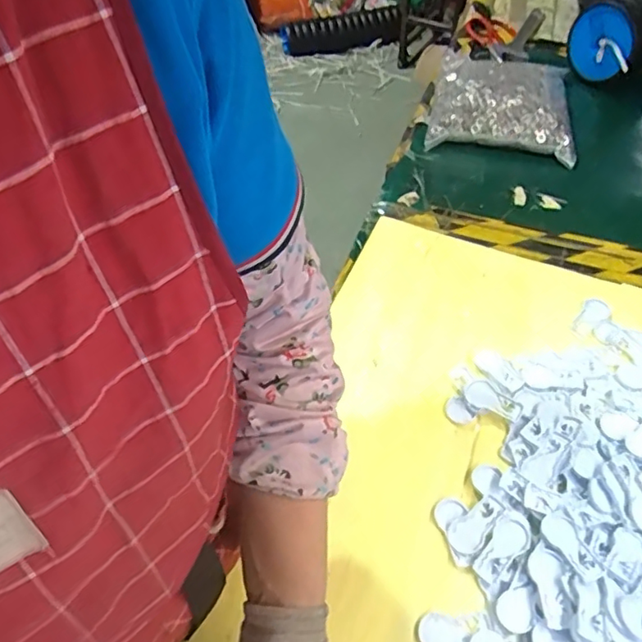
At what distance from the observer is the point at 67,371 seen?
21.5cm

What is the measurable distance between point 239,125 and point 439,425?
0.436 metres

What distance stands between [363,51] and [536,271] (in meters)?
2.066

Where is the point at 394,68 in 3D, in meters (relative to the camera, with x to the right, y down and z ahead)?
(0.311, -1.060, 2.425)

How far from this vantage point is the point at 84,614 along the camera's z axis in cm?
27.1

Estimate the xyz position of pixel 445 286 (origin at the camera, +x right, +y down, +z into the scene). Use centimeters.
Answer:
(16.6, -4.6, 75.8)

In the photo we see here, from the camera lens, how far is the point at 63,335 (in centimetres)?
20.8

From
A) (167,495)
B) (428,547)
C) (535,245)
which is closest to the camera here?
(167,495)

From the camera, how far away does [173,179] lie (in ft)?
0.738

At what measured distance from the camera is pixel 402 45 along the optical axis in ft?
7.960

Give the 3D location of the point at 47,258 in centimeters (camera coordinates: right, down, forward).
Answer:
(-9.2, -2.1, 19.4)

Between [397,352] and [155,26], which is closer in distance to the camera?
[155,26]

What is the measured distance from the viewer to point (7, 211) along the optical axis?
0.183 m

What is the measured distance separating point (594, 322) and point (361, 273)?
0.300m

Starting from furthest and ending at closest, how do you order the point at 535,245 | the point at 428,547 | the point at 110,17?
the point at 535,245 → the point at 428,547 → the point at 110,17

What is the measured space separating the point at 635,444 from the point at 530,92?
24.04 inches

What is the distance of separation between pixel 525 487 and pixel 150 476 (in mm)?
413

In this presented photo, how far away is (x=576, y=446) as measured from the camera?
22.81 inches

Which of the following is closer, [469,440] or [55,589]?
[55,589]

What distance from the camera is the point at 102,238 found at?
0.709 ft

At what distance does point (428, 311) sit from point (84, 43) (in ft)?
1.910

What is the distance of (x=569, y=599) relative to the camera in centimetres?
48.3

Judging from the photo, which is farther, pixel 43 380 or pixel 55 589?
pixel 55 589
